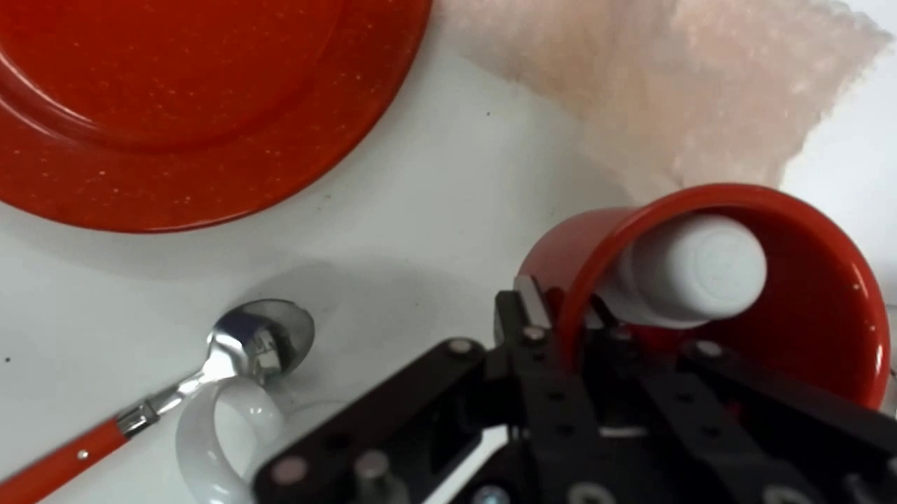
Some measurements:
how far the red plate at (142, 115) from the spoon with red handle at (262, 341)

12.5 cm.

